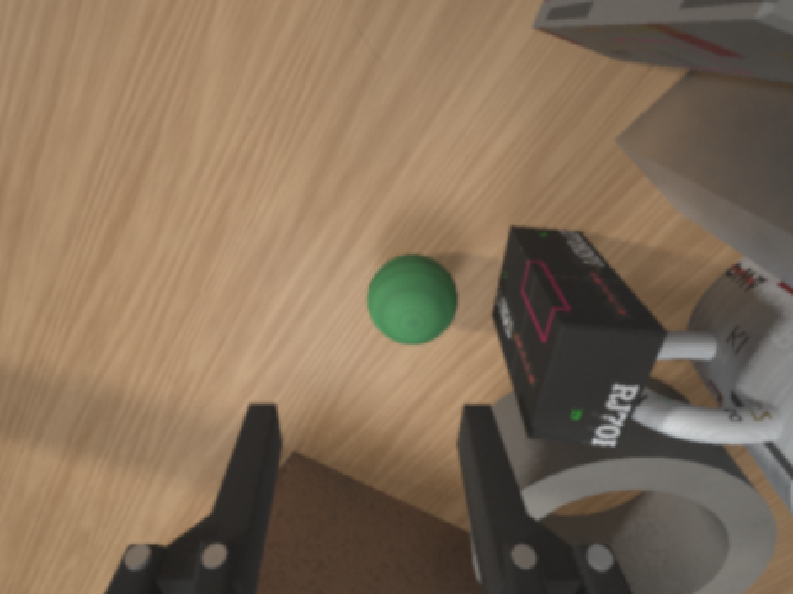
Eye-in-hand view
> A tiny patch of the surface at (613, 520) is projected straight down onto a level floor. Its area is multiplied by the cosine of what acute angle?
About 90 deg
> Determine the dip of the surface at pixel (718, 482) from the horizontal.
About 1 deg
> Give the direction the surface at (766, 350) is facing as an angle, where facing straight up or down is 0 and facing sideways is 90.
About 85 deg
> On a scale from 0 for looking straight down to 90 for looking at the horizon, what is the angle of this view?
About 28 deg
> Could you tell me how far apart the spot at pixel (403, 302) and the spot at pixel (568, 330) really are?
About 0.055 meters
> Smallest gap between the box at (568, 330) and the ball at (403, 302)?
About 0.016 meters
